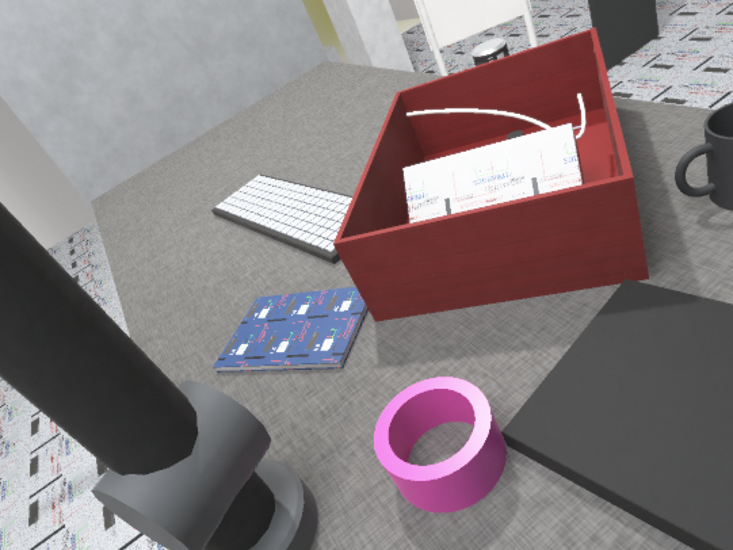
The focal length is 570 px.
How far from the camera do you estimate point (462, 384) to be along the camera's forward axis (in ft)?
1.606

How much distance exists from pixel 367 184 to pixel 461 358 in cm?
25.9

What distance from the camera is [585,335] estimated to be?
20.12 inches

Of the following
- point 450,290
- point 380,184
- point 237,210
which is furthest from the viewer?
point 237,210

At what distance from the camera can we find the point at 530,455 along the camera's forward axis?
1.504ft

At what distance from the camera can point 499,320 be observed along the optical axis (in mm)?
600

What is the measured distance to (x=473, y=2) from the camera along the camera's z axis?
2260mm

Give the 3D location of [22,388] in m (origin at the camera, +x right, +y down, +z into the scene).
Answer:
(-0.212, 0.070, 0.354)

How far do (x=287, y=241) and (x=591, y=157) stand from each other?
18.21 inches

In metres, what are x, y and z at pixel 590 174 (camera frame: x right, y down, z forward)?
(0.288, -0.130, 0.733)

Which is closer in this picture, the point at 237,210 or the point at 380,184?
the point at 380,184

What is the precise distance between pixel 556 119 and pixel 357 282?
0.454m

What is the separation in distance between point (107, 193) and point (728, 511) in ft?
5.277

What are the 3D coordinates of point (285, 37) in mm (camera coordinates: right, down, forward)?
(-238, -698, 1689)

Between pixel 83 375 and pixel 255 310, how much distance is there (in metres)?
0.434

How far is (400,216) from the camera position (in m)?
0.806

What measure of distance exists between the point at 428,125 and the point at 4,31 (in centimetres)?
112.2

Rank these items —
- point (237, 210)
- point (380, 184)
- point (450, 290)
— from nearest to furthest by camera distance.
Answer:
point (450, 290), point (380, 184), point (237, 210)

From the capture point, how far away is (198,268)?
0.992 meters

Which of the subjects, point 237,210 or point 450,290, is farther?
point 237,210

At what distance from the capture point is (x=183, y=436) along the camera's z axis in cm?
40.9

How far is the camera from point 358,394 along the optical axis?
0.600m
